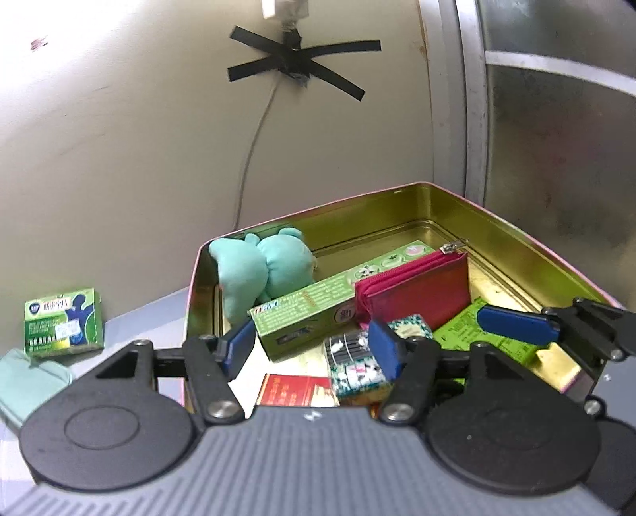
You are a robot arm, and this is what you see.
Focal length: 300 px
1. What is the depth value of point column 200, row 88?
Roughly 287 mm from the viewpoint.
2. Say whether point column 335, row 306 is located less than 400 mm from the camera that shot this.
Yep
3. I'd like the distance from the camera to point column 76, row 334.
It's 273 mm away.
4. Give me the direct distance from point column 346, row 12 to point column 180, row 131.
approx 279 mm
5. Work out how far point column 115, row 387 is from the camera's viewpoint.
Depth: 61 mm.
